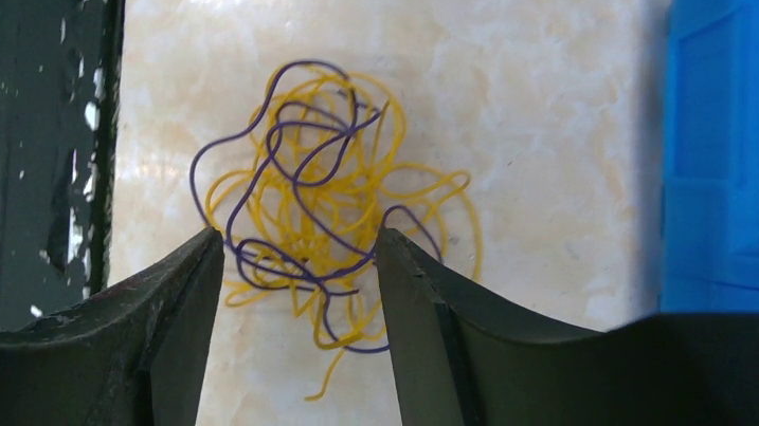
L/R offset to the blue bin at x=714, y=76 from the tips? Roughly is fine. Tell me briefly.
Roughly 18 cm to the right for the blue bin at x=714, y=76.
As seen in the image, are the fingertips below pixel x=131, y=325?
No.
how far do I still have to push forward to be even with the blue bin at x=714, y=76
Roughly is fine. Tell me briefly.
Still 8 cm.
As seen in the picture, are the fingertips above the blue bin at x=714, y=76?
No.
